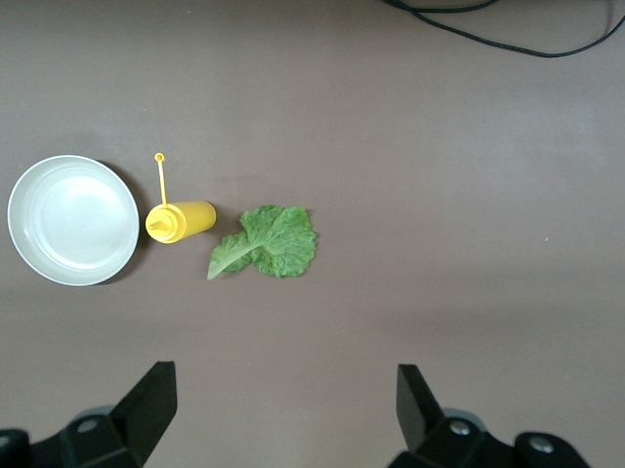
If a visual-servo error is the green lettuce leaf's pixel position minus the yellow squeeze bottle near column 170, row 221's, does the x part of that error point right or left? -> right
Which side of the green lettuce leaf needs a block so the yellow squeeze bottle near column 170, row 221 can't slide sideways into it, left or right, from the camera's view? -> left
